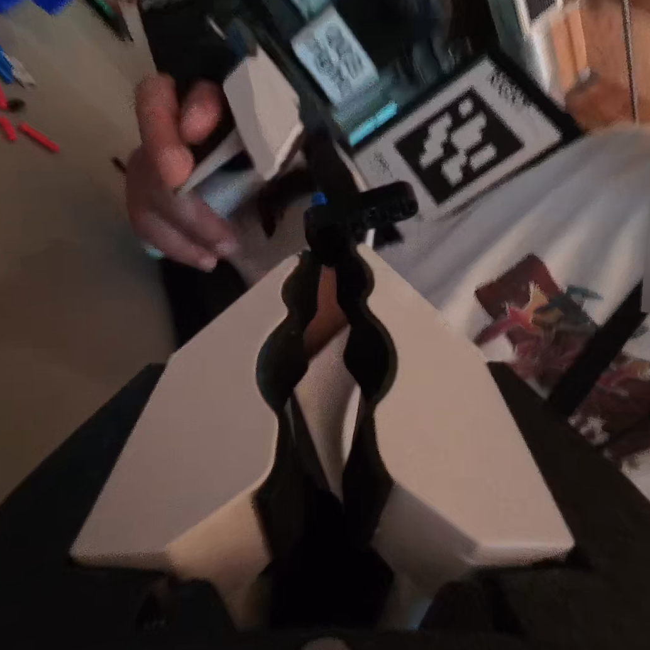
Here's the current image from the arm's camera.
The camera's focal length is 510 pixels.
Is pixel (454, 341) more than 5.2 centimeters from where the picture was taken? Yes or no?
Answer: yes
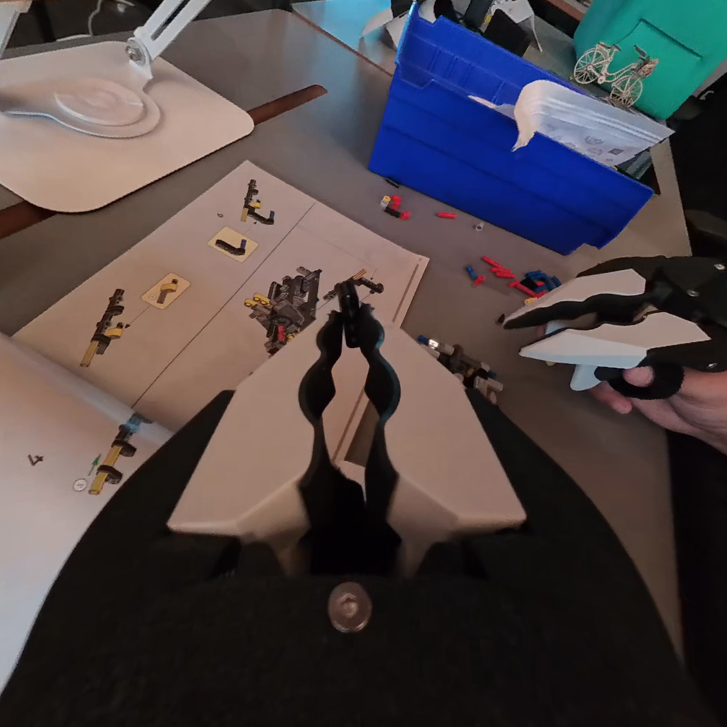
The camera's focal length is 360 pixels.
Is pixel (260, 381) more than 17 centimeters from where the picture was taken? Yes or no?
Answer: no
